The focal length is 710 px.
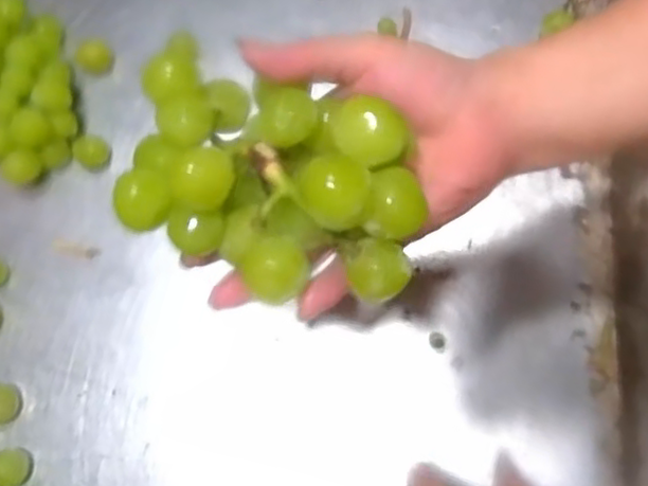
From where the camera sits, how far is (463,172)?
0.294 m

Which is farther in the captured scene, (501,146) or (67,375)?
(67,375)

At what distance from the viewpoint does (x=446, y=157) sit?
294mm

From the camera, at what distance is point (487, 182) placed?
0.296 m

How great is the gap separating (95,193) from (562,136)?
0.345m

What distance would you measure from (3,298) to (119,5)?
0.239m

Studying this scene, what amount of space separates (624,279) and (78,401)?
35.8 cm

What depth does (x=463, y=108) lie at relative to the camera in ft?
0.952

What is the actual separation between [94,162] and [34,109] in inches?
2.06

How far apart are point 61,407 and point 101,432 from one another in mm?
31

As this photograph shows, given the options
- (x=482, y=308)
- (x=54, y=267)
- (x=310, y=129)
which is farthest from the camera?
(x=54, y=267)

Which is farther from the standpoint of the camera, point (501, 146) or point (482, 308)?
point (482, 308)

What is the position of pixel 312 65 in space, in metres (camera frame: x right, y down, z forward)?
(-0.004, -0.072, 0.281)

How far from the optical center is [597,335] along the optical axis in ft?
1.476

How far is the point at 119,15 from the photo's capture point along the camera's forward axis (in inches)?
21.92

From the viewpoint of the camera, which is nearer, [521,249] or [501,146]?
[501,146]

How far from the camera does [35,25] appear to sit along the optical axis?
0.560 m

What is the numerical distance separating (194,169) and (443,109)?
0.355 ft

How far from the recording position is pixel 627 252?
435 mm

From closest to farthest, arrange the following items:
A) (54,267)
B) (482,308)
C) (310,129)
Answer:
(310,129) < (482,308) < (54,267)

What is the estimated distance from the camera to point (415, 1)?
20.52 inches

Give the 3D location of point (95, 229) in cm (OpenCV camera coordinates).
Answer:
(-16.1, -1.1, 51.3)

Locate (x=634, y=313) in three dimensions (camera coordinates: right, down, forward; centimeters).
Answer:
(18.2, 4.1, 41.2)
